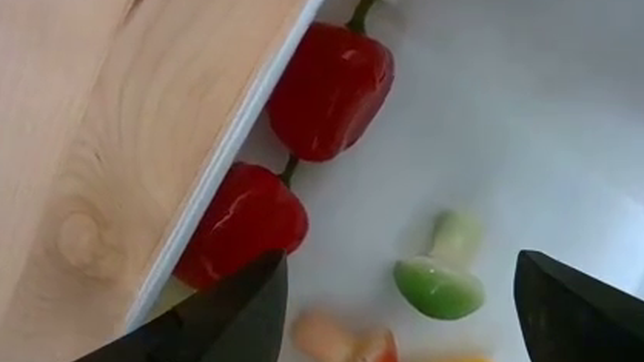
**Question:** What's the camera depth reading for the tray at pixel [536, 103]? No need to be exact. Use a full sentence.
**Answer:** The estimated depth of the tray at pixel [536, 103] from the camera is 0.17 m.

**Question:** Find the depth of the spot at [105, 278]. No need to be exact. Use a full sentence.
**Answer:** The camera is separated from the spot at [105, 278] by 0.15 m.

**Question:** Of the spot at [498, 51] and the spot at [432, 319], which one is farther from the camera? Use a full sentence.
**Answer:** Of the spot at [432, 319] and the spot at [498, 51], the more distant from the viewpoint is the spot at [432, 319].

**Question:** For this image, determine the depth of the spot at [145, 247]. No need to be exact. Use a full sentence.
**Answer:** The z-distance from the camera to the spot at [145, 247] is 0.15 m.

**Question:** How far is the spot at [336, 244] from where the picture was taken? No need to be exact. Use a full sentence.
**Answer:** The range from the camera to the spot at [336, 244] is 0.16 m.

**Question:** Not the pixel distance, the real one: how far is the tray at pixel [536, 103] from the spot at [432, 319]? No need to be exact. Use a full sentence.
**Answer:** In the real scene, the tray at pixel [536, 103] and the spot at [432, 319] are separated by 0.09 m, point to point.

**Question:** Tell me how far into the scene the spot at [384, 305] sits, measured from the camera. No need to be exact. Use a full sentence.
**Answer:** In this image, the depth of the spot at [384, 305] is roughly 0.17 m.

